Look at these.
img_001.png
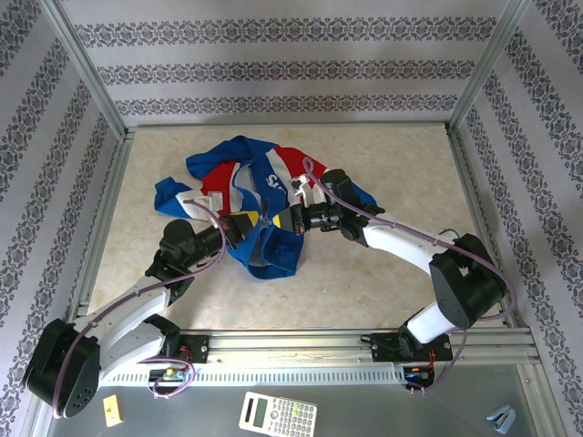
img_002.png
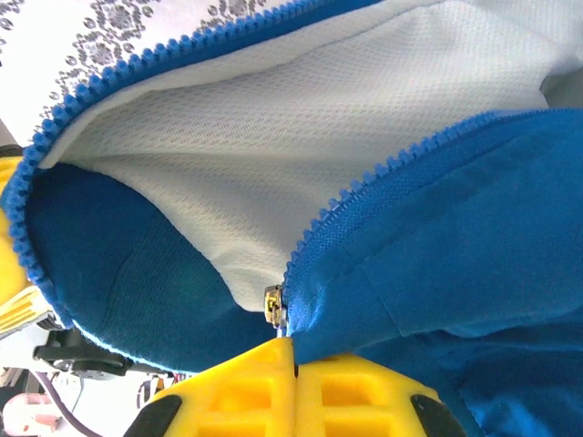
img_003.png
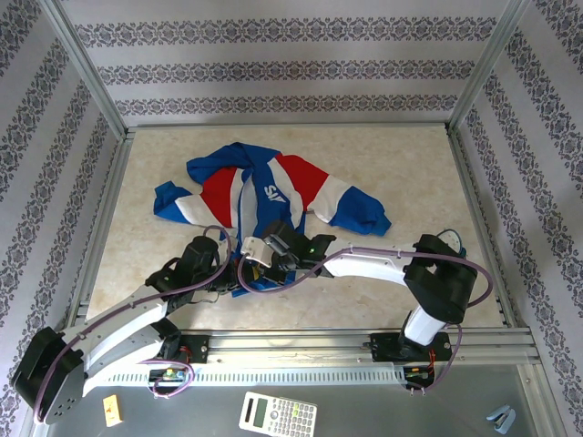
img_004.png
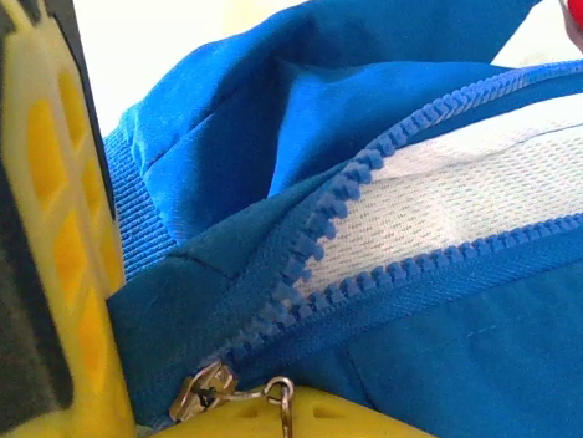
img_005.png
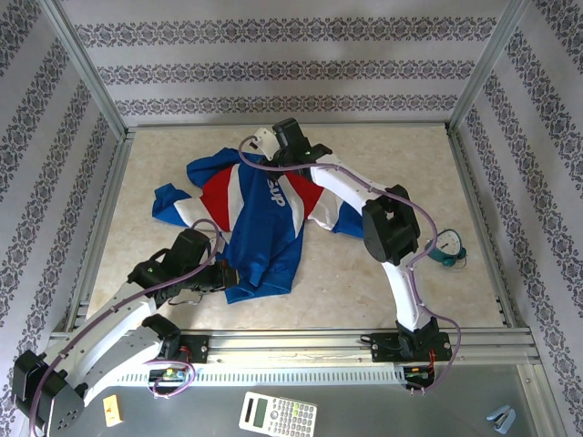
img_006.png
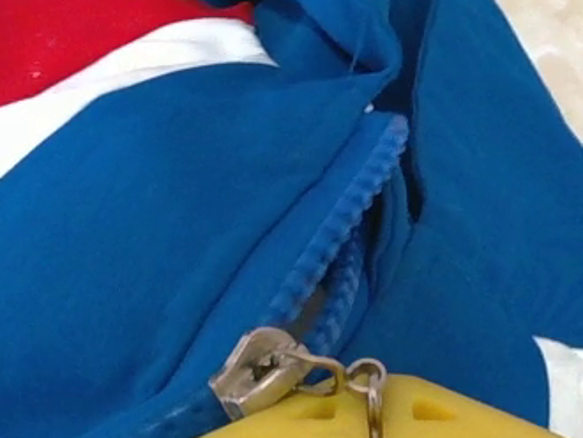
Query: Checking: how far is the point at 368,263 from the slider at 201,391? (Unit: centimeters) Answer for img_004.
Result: 4.2 cm
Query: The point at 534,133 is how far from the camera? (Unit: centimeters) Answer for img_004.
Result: 12.5 cm
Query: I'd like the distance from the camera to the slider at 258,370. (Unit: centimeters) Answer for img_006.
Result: 8.7 cm
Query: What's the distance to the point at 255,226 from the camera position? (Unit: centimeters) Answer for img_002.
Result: 11.1 cm
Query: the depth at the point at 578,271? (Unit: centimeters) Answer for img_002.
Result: 7.6 cm
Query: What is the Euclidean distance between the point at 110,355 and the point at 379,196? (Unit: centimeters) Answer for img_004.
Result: 6.3 cm
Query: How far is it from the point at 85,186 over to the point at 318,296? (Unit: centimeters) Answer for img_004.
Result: 4.8 cm
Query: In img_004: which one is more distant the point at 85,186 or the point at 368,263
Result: The point at 368,263
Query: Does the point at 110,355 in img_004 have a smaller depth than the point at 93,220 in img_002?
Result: Yep
